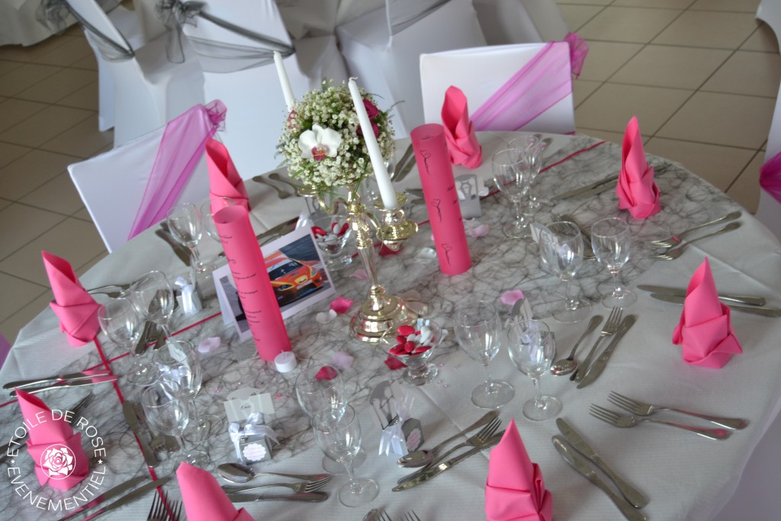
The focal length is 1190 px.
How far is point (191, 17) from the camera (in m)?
3.28
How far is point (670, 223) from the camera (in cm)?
214.2
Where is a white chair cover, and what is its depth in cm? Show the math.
Pixel: (490, 79)
Endpoints: (420, 72), (570, 91)
Size in the image = sqrt((570 - 420)**2 + (91 - 72)**2) = 151 px
Actual size ~ 34.1 cm
Distance from the camera = focal length * actual size / size in the image = 1190 * 34.1 / 151 = 268.7 cm
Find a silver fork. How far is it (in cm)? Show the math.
Pixel: (636, 421)
Endpoints: (589, 412), (727, 435)
Size in the image = sqrt((727 - 589)**2 + (435 - 412)**2) = 140 px
Actual size ~ 21.2 cm
Distance from the camera = focal length * actual size / size in the image = 1190 * 21.2 / 140 = 180.2 cm
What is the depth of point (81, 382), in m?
2.11
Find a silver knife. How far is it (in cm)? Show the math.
Pixel: (721, 295)
Endpoints: (637, 286), (766, 301)
Size in the image = sqrt((766 - 637)**2 + (301 - 286)**2) = 130 px
Actual size ~ 21.0 cm
Distance from the camera = focal length * actual size / size in the image = 1190 * 21.0 / 130 = 192.2 cm
